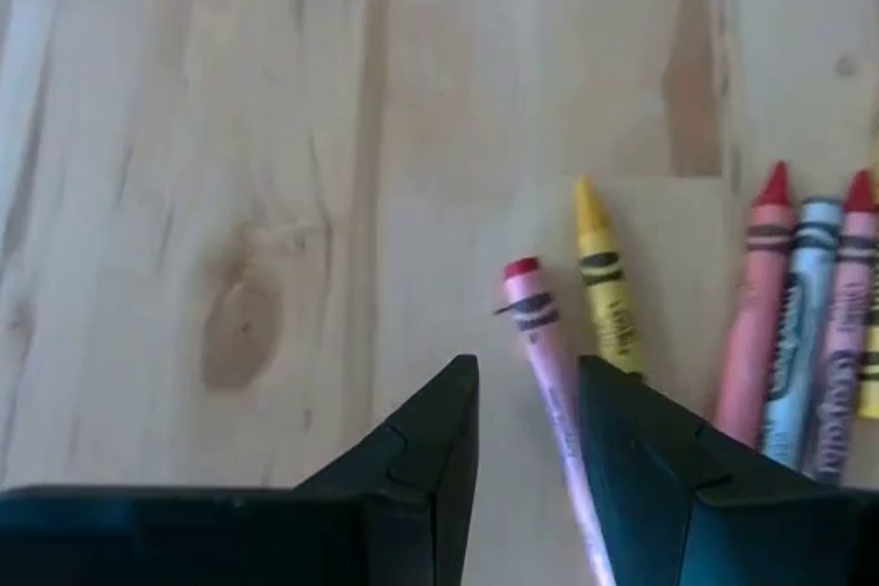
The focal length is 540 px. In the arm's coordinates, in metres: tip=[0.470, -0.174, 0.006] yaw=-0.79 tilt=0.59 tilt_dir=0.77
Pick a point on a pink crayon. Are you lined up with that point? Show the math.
Pink crayon: pixel (543, 360)
Where the gripper would land: (529, 386)
Offset right in the picture ≈ 0.003 m
Offset up in the picture ≈ 0.006 m
Picture right, in the arm's axes = (cos(yaw), sin(yaw)) = (cos(-0.79), sin(-0.79)) = (0.704, -0.710)
Picture up, in the arm's axes = (-sin(yaw), cos(yaw)) = (0.710, 0.704)
Move = offset right · picture right + offset up · picture up = 0.003 · (0.704, -0.710) + 0.006 · (0.710, 0.704) = (0.006, 0.002) m
Goal = tip + move = (0.470, -0.174) + (0.006, 0.002) = (0.476, -0.172) m
Length of the move = √(0.006² + 0.002²) = 0.006 m
Lined up (within 0.02 m)? 0.006 < 0.02, so yes
